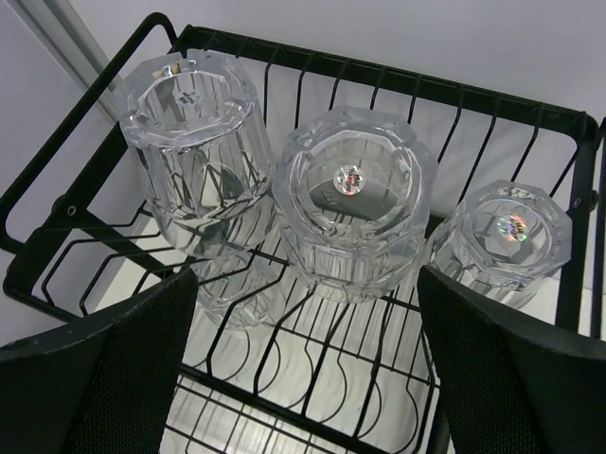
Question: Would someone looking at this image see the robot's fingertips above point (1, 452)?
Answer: Yes.

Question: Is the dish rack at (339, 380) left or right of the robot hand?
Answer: Right.

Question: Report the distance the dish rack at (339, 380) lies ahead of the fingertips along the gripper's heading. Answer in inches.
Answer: ~1.6 in.

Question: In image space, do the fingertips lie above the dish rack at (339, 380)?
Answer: Yes.

